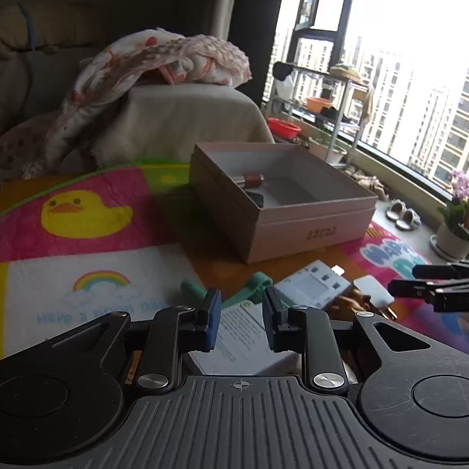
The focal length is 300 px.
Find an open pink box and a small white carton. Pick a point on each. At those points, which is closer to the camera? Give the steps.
Open pink box: pixel (315, 230), depth ~ 34.0 cm
Small white carton: pixel (239, 338), depth ~ 19.7 cm
Comparison: 19.7 < 34.0
Answer: small white carton
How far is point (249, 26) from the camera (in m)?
0.933
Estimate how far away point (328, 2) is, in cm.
219.2
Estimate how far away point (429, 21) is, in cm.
163.5
